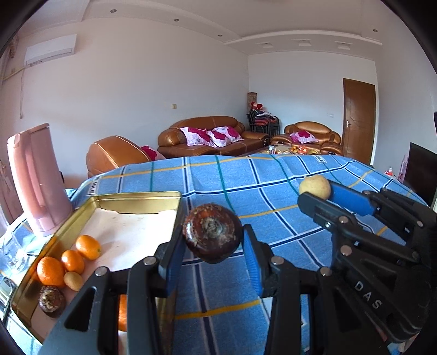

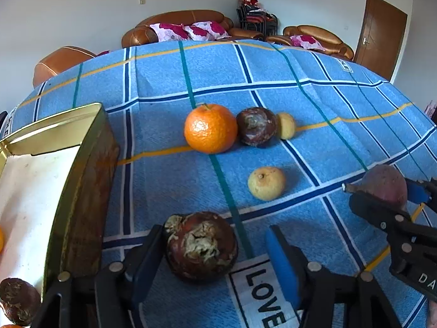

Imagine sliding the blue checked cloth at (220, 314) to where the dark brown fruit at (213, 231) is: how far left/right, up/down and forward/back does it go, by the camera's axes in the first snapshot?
0.3 in left; 4.0 in up; 1.1 in back
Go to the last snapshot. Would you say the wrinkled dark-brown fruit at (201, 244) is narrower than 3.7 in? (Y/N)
Y
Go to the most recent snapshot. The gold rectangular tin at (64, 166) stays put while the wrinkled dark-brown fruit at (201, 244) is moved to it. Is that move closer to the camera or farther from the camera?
Farther
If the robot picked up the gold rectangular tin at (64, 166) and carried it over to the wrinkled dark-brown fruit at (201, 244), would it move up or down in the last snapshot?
Down
